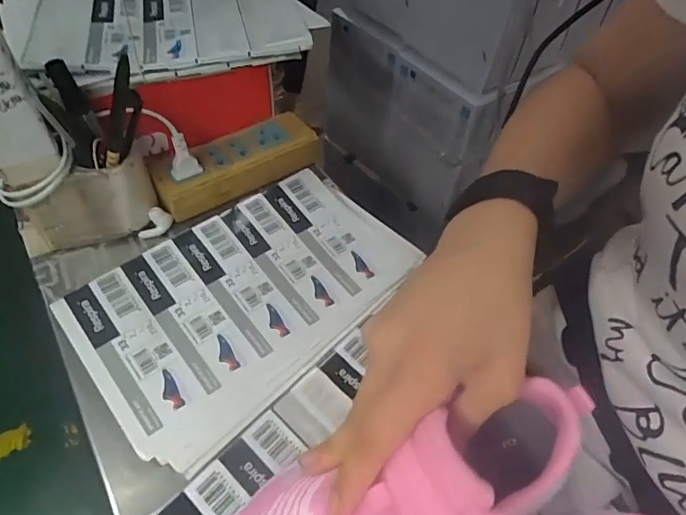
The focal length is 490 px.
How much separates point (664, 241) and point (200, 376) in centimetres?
28.5

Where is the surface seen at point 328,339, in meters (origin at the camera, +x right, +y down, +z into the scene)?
(-0.011, 0.061, 0.364)

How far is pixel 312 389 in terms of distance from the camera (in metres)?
0.332

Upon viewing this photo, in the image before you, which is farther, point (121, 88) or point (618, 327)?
point (121, 88)

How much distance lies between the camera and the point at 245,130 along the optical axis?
471mm

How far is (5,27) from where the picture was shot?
0.441 metres

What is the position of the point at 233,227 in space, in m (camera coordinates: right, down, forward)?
(-0.092, -0.025, 0.410)

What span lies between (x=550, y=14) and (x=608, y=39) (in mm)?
466

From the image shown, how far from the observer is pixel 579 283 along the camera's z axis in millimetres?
369

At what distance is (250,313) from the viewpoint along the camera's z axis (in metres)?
0.370

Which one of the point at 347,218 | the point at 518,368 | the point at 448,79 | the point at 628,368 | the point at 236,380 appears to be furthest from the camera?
the point at 448,79

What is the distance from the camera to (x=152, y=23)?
44.3cm

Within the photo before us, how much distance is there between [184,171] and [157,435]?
0.723ft

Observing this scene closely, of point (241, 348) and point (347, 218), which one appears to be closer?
point (241, 348)

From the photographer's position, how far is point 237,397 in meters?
0.332

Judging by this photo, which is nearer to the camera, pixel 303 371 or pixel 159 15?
pixel 303 371

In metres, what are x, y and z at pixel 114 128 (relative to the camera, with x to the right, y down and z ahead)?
(-0.188, -0.106, 0.404)

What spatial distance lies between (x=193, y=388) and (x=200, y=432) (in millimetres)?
30

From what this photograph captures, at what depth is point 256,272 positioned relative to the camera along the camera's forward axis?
38.9 centimetres

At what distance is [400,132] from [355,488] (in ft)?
2.591

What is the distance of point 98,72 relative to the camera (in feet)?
1.270

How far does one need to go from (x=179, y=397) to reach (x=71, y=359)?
8.6 cm

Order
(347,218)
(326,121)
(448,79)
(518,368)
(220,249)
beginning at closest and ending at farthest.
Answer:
1. (518,368)
2. (220,249)
3. (347,218)
4. (448,79)
5. (326,121)
